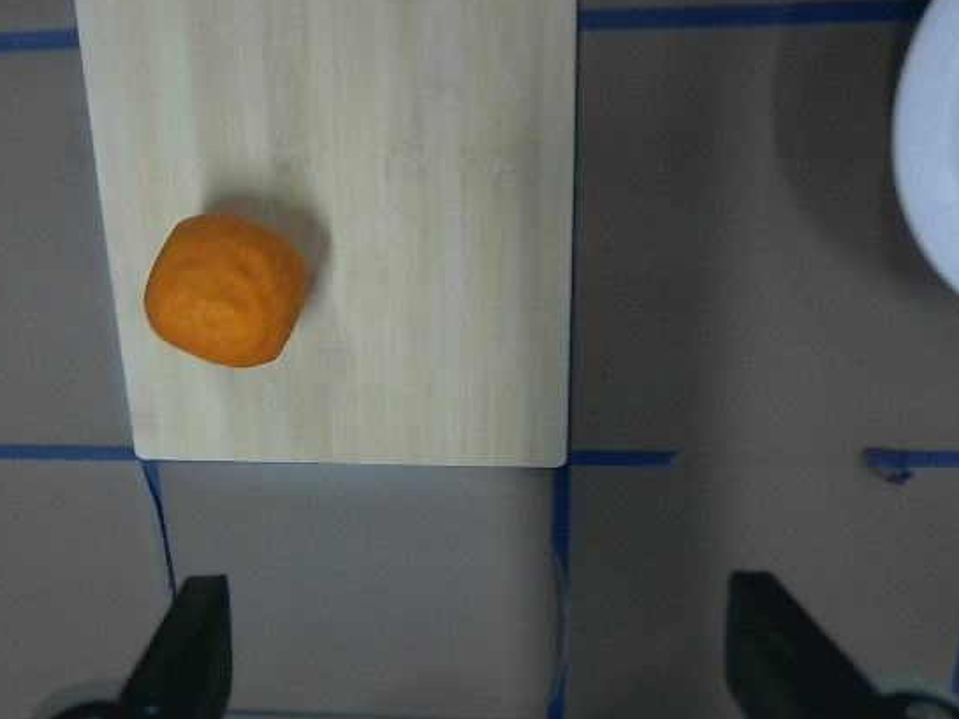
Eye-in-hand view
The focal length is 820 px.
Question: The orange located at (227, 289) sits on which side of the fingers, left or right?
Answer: left

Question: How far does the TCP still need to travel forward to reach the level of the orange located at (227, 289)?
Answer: Around 20.5 cm forward.

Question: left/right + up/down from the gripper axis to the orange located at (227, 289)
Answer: Shift 9.3 cm left and 4.0 cm up.

